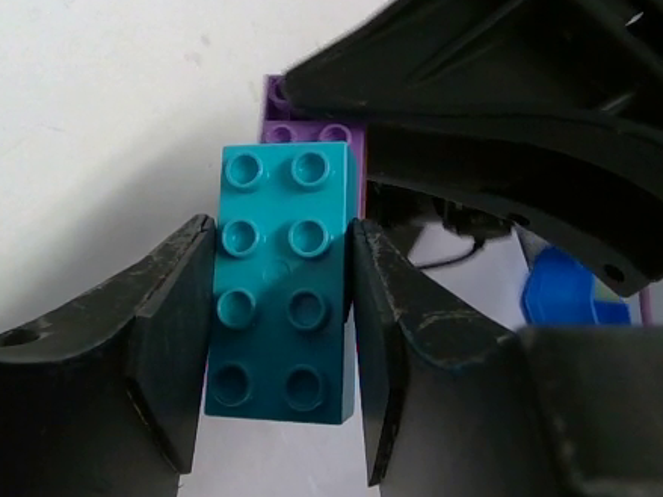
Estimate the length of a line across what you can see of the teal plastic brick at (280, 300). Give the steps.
Actual size ≈ 6.3 cm
Edges: (279, 420), (282, 143)
Apparent size = √((282 - 279)² + (420 - 143)²) = 277 px
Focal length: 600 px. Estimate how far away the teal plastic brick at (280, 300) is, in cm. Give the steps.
Distance = focal length × actual size / apparent size = 600 × 6.3 / 277 = 13.6 cm
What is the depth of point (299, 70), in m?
0.181
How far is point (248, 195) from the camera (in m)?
0.144
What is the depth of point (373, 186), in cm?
49.6
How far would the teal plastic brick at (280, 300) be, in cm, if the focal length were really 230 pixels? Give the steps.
Distance = focal length × actual size / apparent size = 230 × 6.3 / 277 = 5.2 cm
